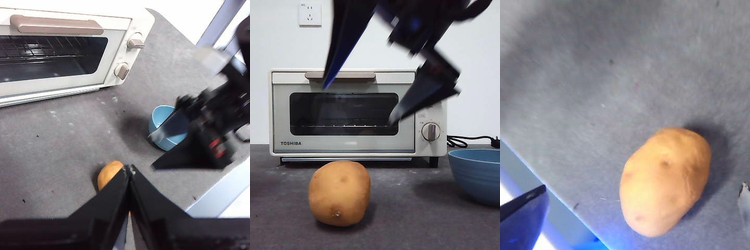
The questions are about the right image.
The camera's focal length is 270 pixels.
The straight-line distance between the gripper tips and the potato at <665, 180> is 2.5 inches.
